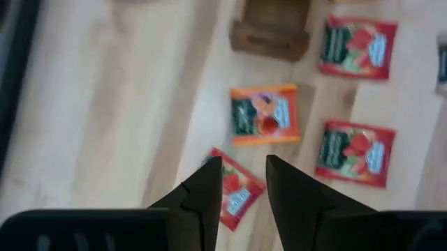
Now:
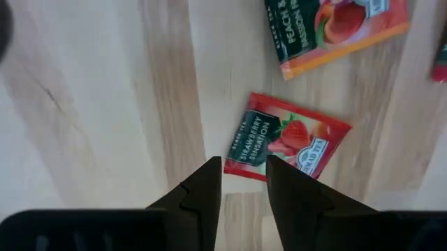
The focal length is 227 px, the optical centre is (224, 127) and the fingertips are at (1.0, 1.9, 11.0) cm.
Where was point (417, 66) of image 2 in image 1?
[307, 163]
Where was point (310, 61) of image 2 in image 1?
[249, 140]
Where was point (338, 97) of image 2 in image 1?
[261, 168]
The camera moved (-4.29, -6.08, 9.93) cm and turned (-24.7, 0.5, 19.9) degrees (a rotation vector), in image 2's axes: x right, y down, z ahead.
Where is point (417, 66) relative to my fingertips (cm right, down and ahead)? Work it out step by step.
Match in image 1: (307, 163)
Lens distortion: small
Corrected for the turn = (307, 163) rotated by (24.7, -0.5, -19.9) degrees = (299, 33)
Disparity in x = 299 - 417 = -118 px
Pixels from centre = 299 - 224 = 75 px
Depth = (focal length · move right - pixels from centre · move ahead) / disparity = (227 · (-4.29) - 75 · 9.93) / (-118) = (-973.83 - 744.75) / (-118) = -1718.58 / (-118) = 14.6 cm
Right of the camera = (x - centre x) · depth / focal length = (417 - 224) · 14.6 / 227 = 12.4 cm
Down from the camera = (y - centre y) · depth / focal length = (66 - 127) · 14.6 / 227 = -3.9 cm
Offset = (right, down, depth) - fingertips = (12.4, -3.9, 14.6) - (1.0, 1.9, 11.0) = (11.4, -5.8, 3.6) cm
Between the fingers? no
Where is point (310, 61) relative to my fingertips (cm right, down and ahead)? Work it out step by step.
Match in image 1: (249, 140)
Lens distortion: small
Corrected for the turn = (249, 140) rotated by (24.7, -0.5, -19.9) degrees = (234, 30)
Disparity in x = 234 - 310 = -76 px
Pixels from centre = 234 - 224 = 10 px
Depth = (focal length · move right - pixels from centre · move ahead) / disparity = (227 · (-4.29) - 10 · 9.93) / (-76) = (-973.83 - 99.3) / (-76) = -1073.13 / (-76) = 14.1 cm
Right of the camera = (x - centre x) · depth / focal length = (310 - 224) · 14.1 / 227 = 5.3 cm
Down from the camera = (y - centre y) · depth / focal length = (61 - 127) · 14.1 / 227 = -4.1 cm
Offset = (right, down, depth) - fingertips = (5.3, -4.1, 14.1) - (1.0, 1.9, 11.0) = (4.3, -6.0, 3.1) cm
Between the fingers? no
